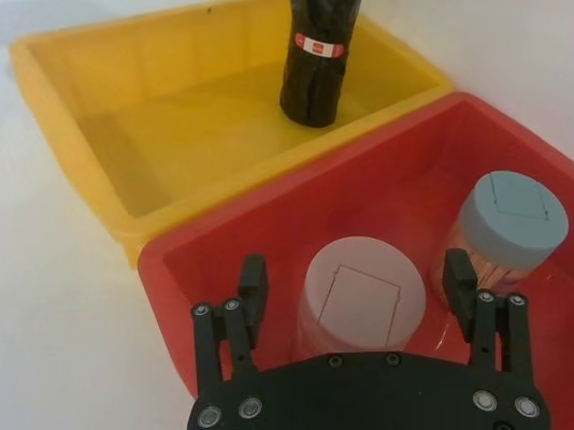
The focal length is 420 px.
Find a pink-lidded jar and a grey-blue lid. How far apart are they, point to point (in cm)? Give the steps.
Pink-lidded jar: at (362, 295), depth ≈ 16.0 cm
Grey-blue lid: at (512, 216), depth ≈ 19.7 cm
Gap in the image plane ≈ 7.6 cm
Depth gap = 19.7 − 16.0 = 3.7 cm
Straight-line distance = √(gap in the image plane² + depth gap²) = √(7.6² + 3.7²) = 8.5 cm
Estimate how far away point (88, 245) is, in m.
0.246
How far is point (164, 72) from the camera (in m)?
0.321
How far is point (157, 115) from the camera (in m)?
0.317
